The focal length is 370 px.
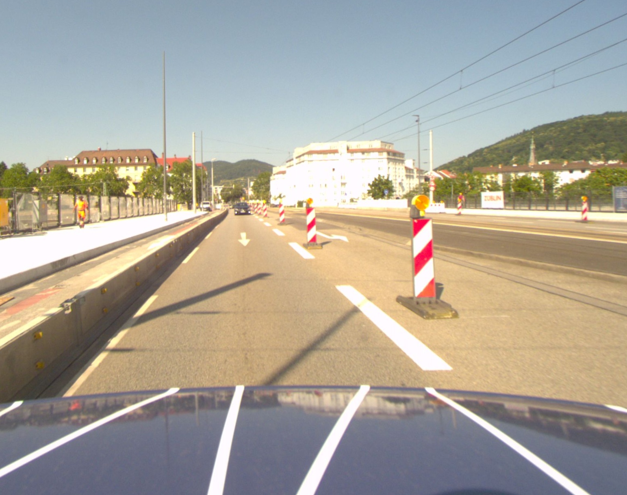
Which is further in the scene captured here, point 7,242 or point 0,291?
point 7,242

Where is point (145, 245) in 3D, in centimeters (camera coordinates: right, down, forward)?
(-674, -3, 1374)

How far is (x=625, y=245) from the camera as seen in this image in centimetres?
1209

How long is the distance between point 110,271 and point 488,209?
1737 inches

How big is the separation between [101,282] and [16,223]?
10549 mm

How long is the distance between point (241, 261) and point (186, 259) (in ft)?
5.60

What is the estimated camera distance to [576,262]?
8.78m

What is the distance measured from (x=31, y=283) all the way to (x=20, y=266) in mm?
1335

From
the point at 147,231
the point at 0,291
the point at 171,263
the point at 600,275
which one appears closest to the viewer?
the point at 0,291

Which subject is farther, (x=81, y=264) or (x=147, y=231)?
(x=147, y=231)

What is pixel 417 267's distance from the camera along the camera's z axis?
889 cm

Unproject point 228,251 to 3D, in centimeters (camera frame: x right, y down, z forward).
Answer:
(-272, 14, 1133)

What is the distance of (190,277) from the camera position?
764 cm

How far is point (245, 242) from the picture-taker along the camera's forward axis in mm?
13816

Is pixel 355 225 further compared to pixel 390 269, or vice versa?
pixel 355 225

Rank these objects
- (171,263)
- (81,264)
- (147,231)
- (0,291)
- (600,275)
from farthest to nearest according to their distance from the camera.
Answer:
(147,231)
(81,264)
(171,263)
(600,275)
(0,291)

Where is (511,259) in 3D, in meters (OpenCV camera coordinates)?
(4.15, 0.18, 9.25)

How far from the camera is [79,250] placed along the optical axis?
10.4 m

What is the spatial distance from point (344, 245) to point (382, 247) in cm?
121

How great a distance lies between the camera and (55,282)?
749 cm

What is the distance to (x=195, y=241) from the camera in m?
13.0

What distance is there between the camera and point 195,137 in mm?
40772

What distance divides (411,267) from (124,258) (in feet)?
25.6
